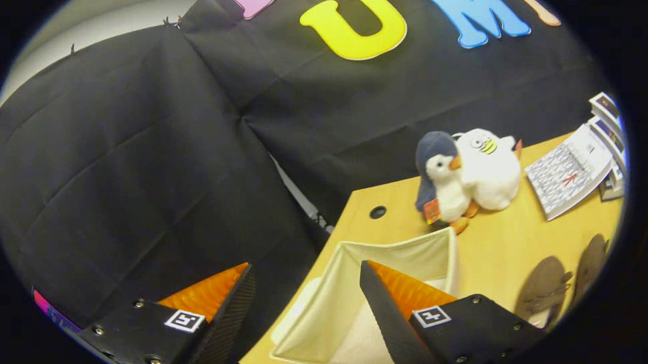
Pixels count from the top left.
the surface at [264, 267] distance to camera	82.8 cm.
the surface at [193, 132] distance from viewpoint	72.6 cm.
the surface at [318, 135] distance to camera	86.7 cm.
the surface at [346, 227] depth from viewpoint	69.2 cm.
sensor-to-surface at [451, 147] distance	37.6 cm.
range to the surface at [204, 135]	75.8 cm.
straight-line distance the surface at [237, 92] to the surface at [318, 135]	44.4 cm.
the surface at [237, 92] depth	86.3 cm.
